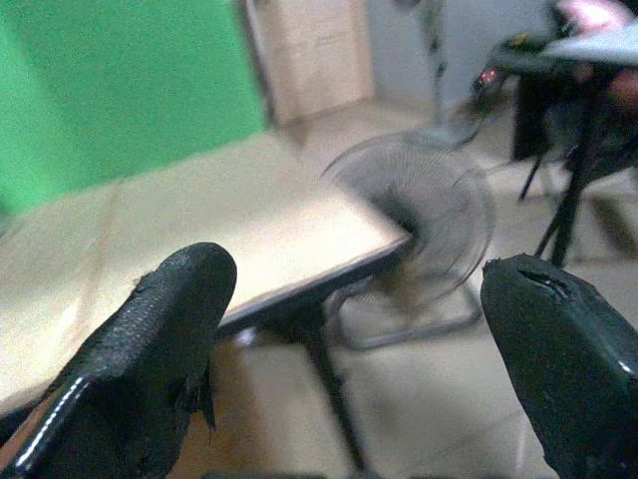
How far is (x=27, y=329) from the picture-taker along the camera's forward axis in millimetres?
314

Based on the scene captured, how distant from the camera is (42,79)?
0.452 metres

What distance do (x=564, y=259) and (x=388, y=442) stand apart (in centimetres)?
53.8

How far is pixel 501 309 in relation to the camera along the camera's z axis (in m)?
0.090

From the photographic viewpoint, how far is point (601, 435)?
0.204 ft

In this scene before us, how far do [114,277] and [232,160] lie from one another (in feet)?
0.739

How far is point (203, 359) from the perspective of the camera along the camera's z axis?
8.3 cm

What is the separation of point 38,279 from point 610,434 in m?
0.442

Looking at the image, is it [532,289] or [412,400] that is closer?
[532,289]

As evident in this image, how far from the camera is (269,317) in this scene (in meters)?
0.280

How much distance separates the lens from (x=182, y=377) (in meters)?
0.072

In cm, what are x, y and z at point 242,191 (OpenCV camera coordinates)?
(-8.7, -5.2, 44.3)

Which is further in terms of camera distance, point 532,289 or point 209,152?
point 209,152

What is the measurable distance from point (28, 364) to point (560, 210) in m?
0.873

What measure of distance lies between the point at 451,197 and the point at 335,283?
76.6 cm

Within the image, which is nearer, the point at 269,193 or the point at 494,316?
the point at 494,316

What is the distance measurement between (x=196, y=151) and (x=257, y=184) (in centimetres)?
14.3

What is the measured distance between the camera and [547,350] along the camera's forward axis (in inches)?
2.90

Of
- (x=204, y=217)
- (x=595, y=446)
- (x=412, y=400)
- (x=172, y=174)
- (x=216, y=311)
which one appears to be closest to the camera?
(x=595, y=446)

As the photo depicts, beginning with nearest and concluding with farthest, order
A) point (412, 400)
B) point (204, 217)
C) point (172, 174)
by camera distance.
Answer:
1. point (204, 217)
2. point (172, 174)
3. point (412, 400)

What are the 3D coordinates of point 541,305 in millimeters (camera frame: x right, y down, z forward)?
(41, 13, 77)

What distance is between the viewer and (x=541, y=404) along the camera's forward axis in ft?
0.250

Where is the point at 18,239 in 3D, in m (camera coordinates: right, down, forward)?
(-0.350, 0.001, 0.466)
